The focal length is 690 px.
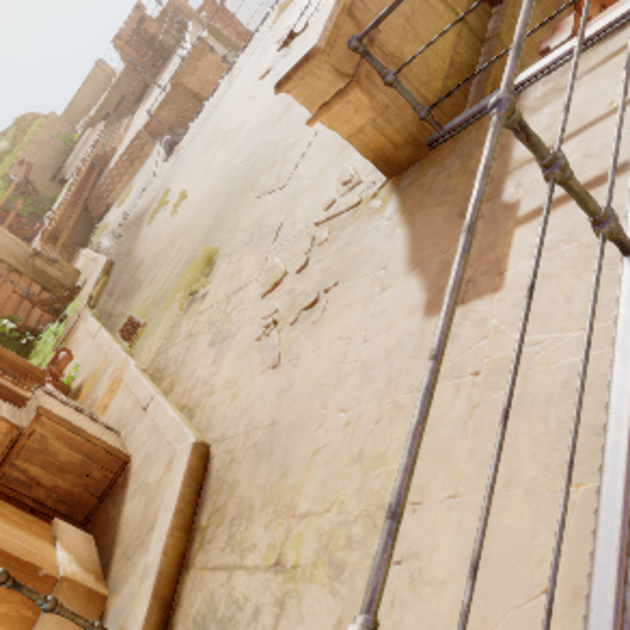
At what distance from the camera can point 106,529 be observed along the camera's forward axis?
570 cm

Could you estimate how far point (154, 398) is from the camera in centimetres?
667

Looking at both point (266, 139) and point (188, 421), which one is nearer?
point (188, 421)

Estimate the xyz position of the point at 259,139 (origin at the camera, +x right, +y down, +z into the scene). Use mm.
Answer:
(-853, -2500, 10286)

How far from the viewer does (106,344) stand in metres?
9.75

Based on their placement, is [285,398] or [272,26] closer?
[285,398]

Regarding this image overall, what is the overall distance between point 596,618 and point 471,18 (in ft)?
18.9

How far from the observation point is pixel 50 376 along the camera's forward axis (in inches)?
377

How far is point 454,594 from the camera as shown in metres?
2.81

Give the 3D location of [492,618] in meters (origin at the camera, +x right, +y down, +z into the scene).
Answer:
(0.67, 1.16, 2.61)

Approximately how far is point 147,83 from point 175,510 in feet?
88.4

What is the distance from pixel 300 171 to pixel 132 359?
313cm

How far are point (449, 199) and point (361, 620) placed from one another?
11.7ft

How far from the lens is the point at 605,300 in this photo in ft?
10.5

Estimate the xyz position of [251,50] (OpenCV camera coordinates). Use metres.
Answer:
(-1.49, -5.72, 15.78)

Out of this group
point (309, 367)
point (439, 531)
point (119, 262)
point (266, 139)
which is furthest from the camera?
point (119, 262)

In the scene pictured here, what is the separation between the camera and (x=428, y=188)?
16.9ft

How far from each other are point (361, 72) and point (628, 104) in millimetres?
1889

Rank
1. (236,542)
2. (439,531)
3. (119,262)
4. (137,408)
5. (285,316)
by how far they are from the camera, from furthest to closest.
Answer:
(119,262), (137,408), (285,316), (236,542), (439,531)

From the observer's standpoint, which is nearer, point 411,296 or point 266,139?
point 411,296

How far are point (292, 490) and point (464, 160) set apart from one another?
254cm

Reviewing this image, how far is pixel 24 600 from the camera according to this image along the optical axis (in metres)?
4.59

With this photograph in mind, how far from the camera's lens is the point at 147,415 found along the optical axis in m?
6.60
